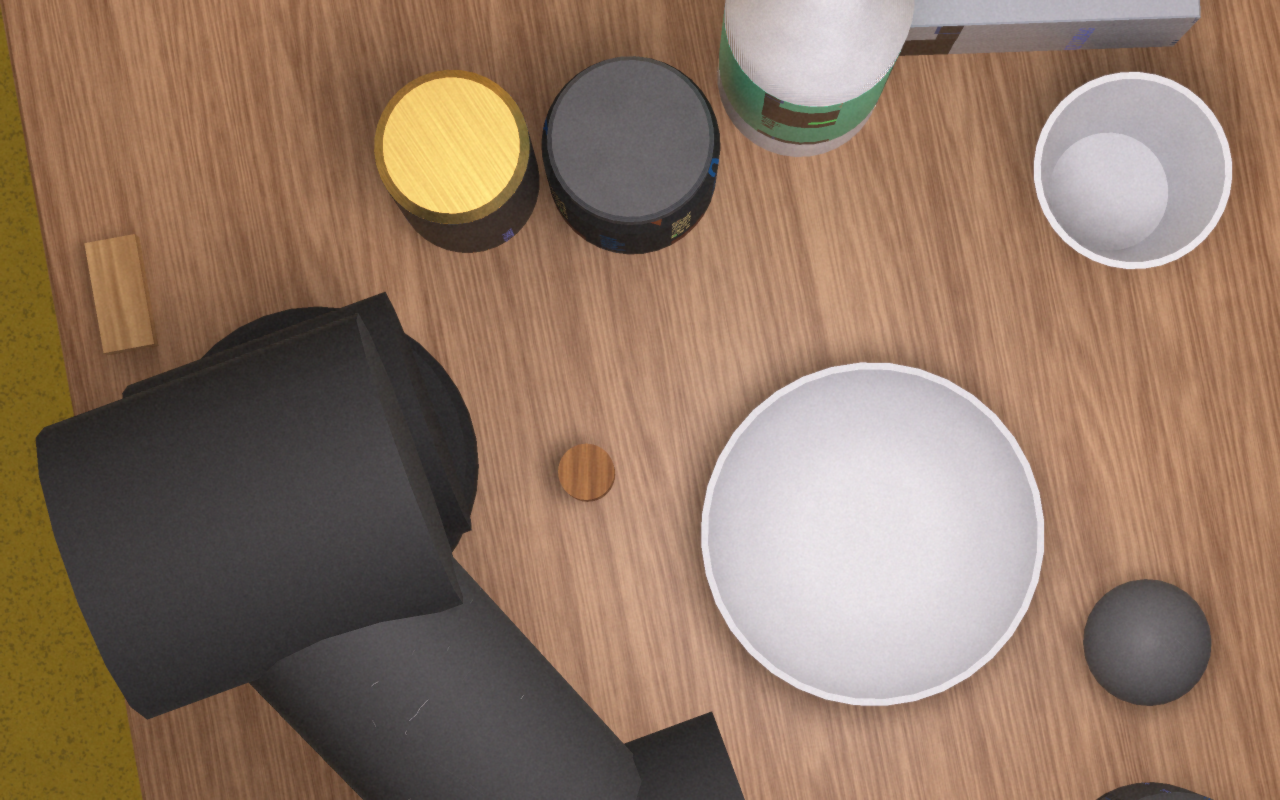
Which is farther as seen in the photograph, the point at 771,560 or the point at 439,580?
the point at 771,560

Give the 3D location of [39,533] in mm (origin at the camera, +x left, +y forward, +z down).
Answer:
(409, 2121, 91)

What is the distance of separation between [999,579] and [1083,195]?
18.2 centimetres

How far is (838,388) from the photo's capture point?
55.24 inches

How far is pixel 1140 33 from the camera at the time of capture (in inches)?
55.21

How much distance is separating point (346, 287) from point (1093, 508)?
0.358 meters

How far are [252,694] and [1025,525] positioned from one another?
1.181 feet

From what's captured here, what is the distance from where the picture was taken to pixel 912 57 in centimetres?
144.1

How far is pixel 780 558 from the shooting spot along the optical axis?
142.2 cm

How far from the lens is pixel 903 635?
1415mm

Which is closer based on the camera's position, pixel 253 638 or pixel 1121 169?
pixel 253 638

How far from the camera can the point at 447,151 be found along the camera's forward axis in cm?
131.6

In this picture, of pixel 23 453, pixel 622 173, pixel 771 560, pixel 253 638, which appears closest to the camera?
pixel 253 638

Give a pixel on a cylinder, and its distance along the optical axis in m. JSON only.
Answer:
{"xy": [586, 472], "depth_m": 1.399}

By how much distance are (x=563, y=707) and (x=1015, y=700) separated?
357mm

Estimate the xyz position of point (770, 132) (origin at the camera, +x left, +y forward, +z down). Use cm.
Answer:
(-5.8, 138.3, -11.9)

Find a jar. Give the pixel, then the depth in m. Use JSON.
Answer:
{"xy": [631, 154], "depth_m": 1.330}

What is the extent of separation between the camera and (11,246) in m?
2.133

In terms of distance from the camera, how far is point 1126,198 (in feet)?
4.699
